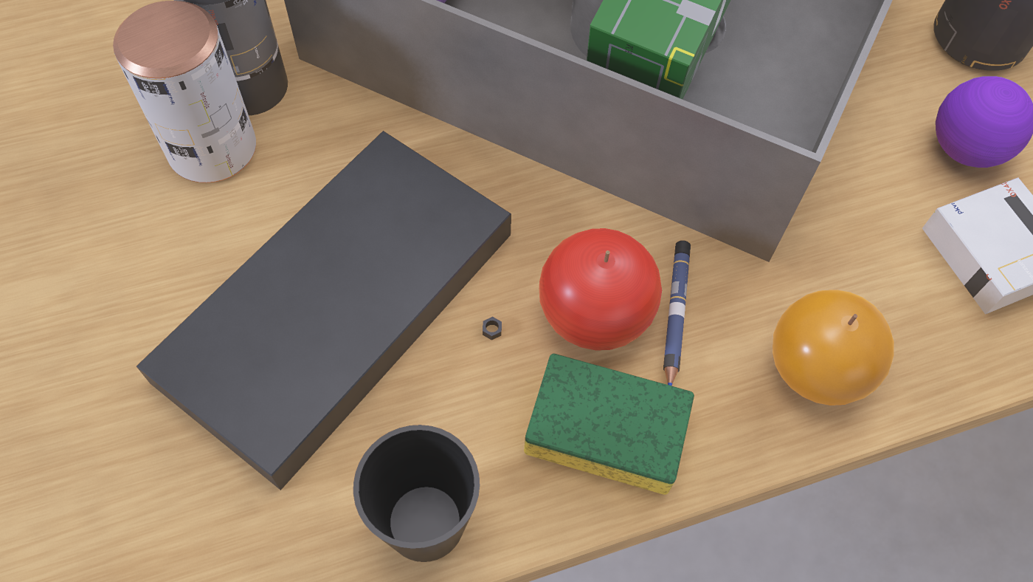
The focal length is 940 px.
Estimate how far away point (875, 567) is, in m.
1.23
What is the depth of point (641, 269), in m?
0.59
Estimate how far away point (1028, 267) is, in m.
0.65
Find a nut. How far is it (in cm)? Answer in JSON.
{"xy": [491, 322], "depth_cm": 64.2}
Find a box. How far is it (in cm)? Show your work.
Position in the image: (989, 243)
Edges: (971, 196), (1014, 301)
Size in the image = sqrt((1014 - 971)**2 + (301 - 196)**2) = 113 px
Real size ~ 8.1 cm
Depth = focal length * real size / size in the image = 940 * 8.1 / 113 = 67.4 cm
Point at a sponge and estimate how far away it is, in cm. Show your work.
Position in the image: (609, 424)
Edges: (535, 402), (683, 444)
Size in the image = sqrt((683 - 535)**2 + (444 - 402)**2) = 154 px
Real size ~ 9.5 cm
Depth = focal length * real size / size in the image = 940 * 9.5 / 154 = 58.0 cm
